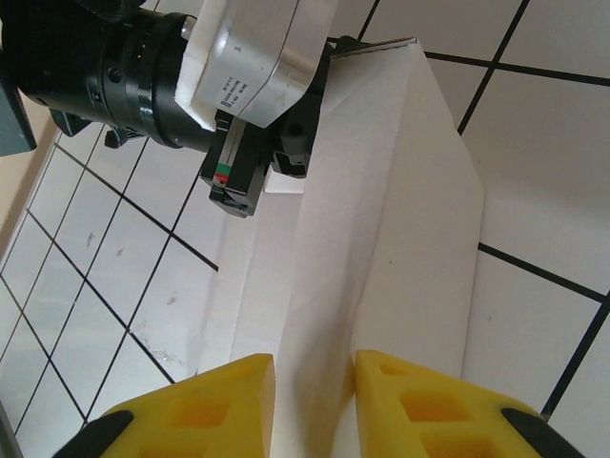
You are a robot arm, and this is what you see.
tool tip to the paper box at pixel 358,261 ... 3cm.
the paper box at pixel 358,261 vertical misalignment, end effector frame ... Up: 2cm.
